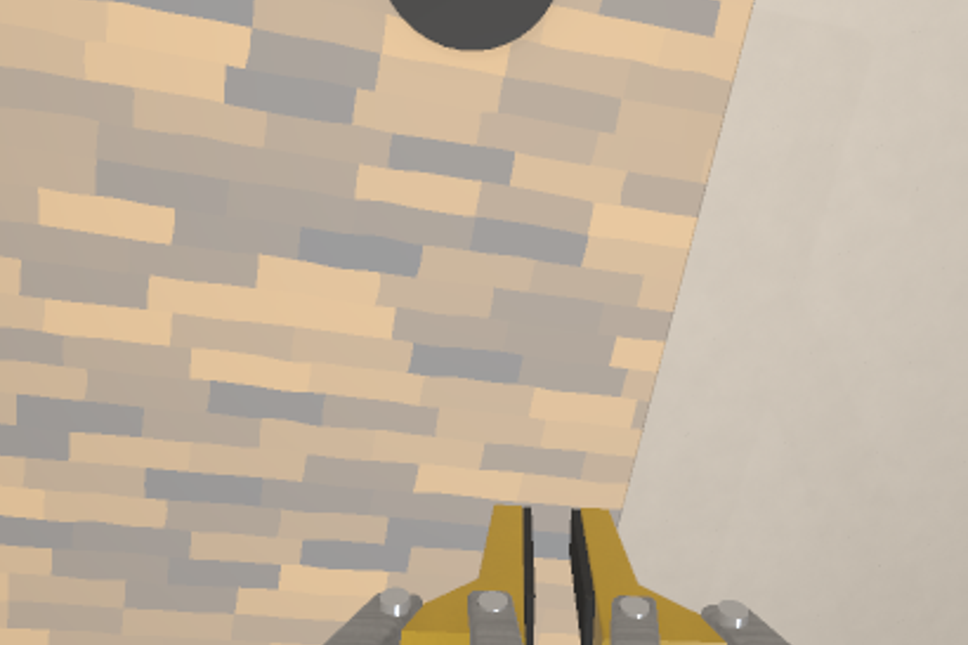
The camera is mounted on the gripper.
What's the horizontal offset of point <211, 348> from the tool tip in this view, in millimeters?

Left: 184 millimeters.

Advance the TCP 700 millimeters along its approach direction: would it remain short of point <211, 348>?

No.

